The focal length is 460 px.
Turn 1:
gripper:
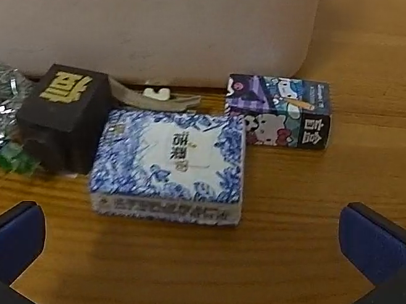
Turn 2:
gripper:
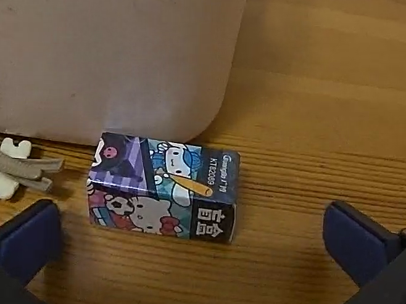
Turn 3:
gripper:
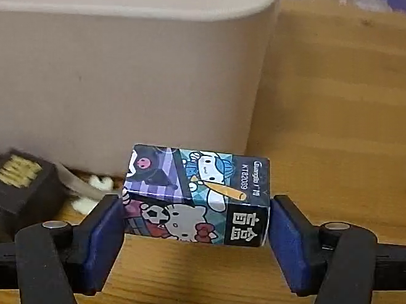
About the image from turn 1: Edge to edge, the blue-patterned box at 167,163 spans 6.3 centimeters.
